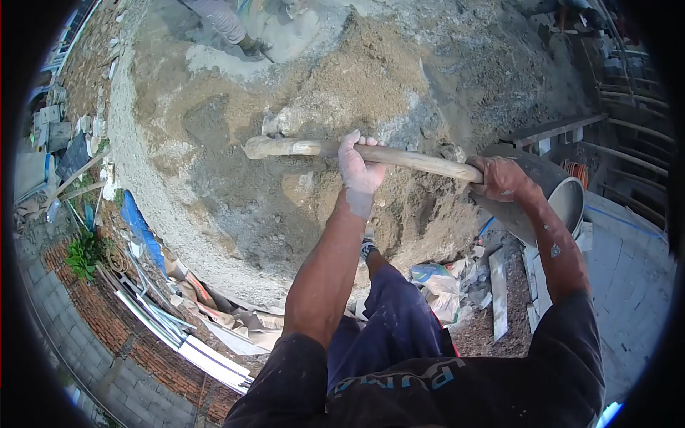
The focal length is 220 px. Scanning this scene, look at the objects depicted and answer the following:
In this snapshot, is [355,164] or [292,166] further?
[292,166]

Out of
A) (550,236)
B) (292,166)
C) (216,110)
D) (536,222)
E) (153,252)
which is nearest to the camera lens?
(550,236)

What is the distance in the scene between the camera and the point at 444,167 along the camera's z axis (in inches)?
14.09

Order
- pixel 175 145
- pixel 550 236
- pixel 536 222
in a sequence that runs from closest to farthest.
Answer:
pixel 550 236 < pixel 536 222 < pixel 175 145

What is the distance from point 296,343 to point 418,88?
3.186ft

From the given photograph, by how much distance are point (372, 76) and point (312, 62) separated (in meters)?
0.239

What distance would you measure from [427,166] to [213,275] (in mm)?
1380

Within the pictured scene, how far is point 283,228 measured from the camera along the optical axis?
944 mm

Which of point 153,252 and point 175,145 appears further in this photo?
point 153,252

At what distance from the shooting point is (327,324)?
28.0 centimetres

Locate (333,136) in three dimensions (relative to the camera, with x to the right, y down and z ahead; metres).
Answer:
(-0.039, -0.196, 0.579)

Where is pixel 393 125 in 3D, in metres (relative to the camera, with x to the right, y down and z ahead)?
(0.174, -0.318, 0.791)

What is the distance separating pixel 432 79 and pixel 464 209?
0.867 meters

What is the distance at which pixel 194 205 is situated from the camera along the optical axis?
0.734 meters

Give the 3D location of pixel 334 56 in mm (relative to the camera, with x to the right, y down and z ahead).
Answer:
(-50, -564, 673)

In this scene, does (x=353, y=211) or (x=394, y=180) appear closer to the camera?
(x=353, y=211)

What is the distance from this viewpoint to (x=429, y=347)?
427 mm

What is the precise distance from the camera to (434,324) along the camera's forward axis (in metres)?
0.484

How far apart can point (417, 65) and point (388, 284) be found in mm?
885

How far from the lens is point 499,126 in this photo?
118.2 centimetres

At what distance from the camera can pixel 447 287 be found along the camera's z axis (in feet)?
4.540

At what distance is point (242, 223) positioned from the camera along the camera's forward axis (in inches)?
34.38

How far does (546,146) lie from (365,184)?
1.798 metres
